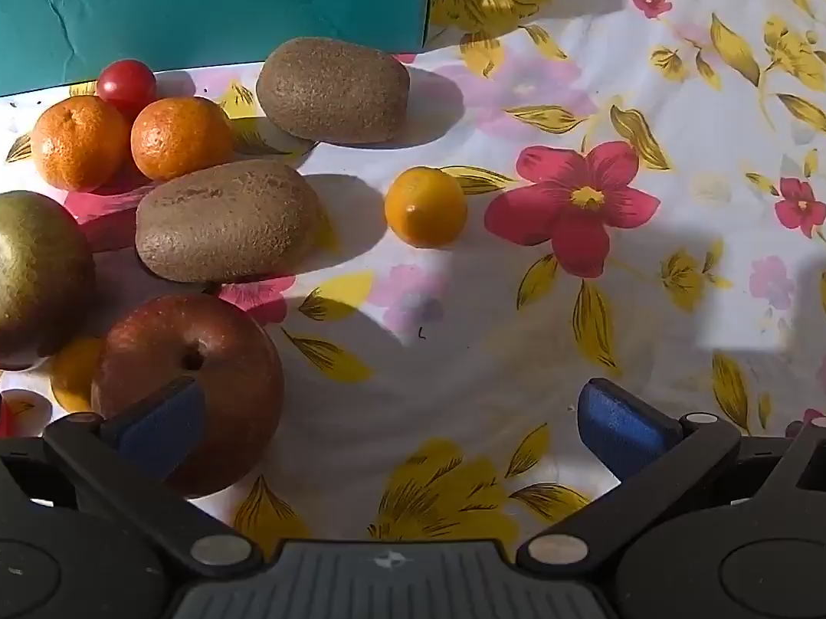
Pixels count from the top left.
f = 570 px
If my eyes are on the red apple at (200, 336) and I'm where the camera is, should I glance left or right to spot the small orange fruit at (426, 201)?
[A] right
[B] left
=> [A]
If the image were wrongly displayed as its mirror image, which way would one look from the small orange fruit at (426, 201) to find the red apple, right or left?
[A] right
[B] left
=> [A]
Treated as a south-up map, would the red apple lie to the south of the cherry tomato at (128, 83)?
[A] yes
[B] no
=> [B]
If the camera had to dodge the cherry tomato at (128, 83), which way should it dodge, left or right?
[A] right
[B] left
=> [A]
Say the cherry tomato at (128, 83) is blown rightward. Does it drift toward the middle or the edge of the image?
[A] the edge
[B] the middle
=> [B]
